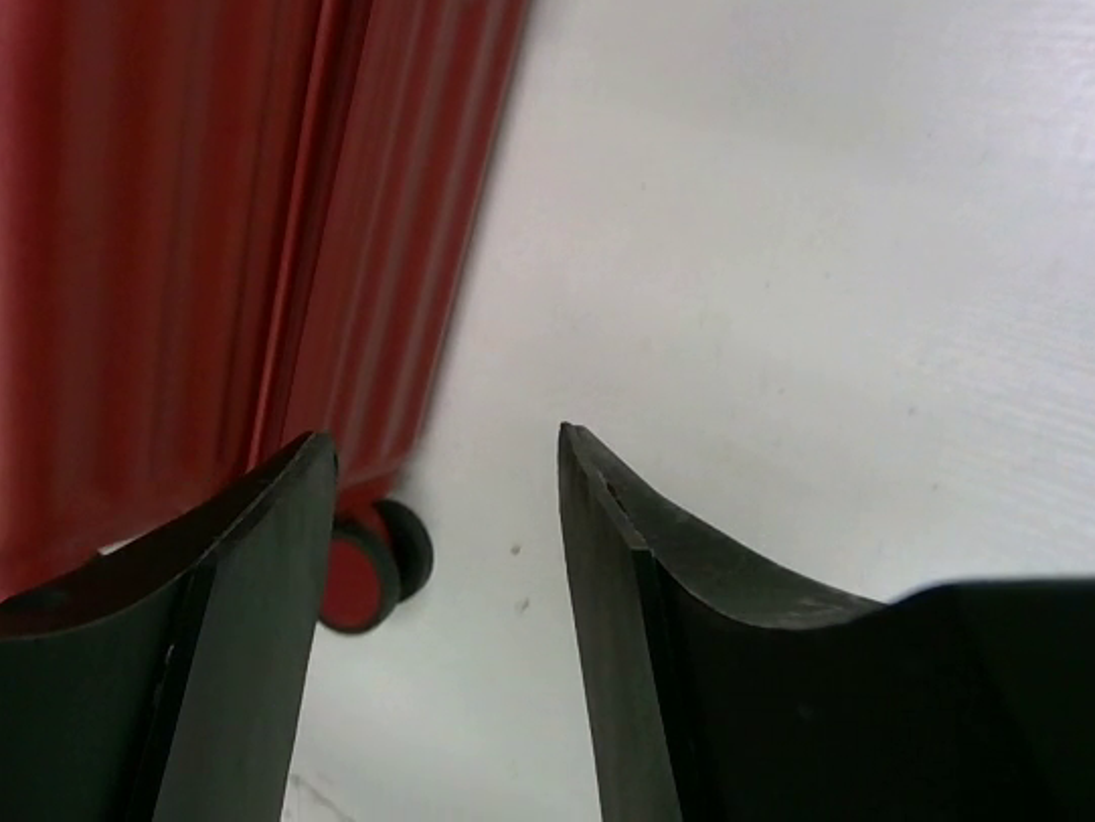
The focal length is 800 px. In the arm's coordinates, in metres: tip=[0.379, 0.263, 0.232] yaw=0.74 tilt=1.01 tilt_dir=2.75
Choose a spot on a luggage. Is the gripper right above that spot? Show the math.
Luggage: at (160, 104)
Spot straight below the gripper: (752, 385)
Error right in the picture ≈ -0.108 m
Error up in the picture ≈ 0.086 m
Picture right, in the arm's axes = (cos(yaw), sin(yaw)) = (cos(0.74), sin(0.74)) = (0.738, 0.674)
Picture up, in the arm's axes = (-sin(yaw), cos(yaw)) = (-0.674, 0.738)
Move = error right · picture right + error up · picture up = -0.108 · (0.738, 0.674) + 0.086 · (-0.674, 0.738) = (-0.138, -0.009) m
New position = tip + move = (0.379, 0.263) + (-0.138, -0.009) = (0.241, 0.254) m
Length of the move = √((-0.138)² + (-0.009)²) = 0.138 m
Lined up (within 0.02 m)? 0.138 ≥ 0.02, so no
